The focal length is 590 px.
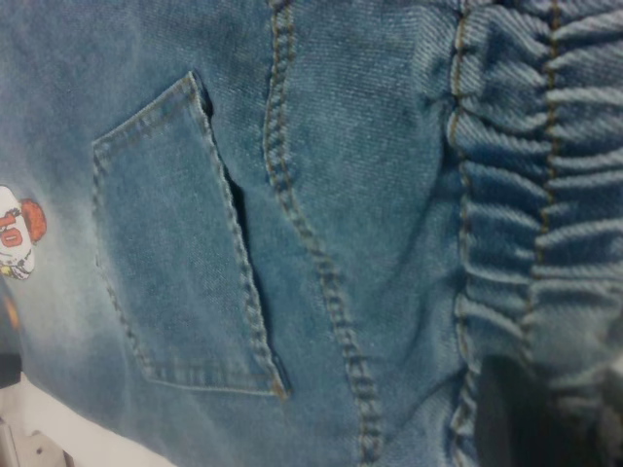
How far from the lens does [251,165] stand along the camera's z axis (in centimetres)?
18.7

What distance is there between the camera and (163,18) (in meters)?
0.210

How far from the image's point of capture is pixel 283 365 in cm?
20.9

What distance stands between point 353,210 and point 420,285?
2.7 centimetres

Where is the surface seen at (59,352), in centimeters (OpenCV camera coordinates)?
(-15.2, 7.1, 36.9)

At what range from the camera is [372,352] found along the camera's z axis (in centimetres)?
17.6

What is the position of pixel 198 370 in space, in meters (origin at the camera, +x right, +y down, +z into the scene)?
(-0.046, 0.055, 0.249)

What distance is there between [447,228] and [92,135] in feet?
0.605

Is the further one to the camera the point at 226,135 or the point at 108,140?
the point at 108,140

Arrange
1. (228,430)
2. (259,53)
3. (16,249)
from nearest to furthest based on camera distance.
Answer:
(259,53), (228,430), (16,249)

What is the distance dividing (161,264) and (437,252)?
0.138 metres

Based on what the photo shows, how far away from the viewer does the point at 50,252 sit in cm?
34.2

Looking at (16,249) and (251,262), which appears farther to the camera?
(16,249)

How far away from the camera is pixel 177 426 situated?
0.281 meters

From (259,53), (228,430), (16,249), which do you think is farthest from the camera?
(16,249)

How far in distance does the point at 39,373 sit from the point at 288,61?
33.1 cm

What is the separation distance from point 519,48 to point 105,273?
0.230 m

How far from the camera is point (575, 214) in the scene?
0.131 metres

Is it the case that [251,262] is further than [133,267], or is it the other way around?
[133,267]

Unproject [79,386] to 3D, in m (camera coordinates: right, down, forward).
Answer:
(-0.137, 0.090, 0.361)

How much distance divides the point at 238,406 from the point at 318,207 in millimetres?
106

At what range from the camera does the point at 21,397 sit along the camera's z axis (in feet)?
1.614

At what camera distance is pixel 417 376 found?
171 mm
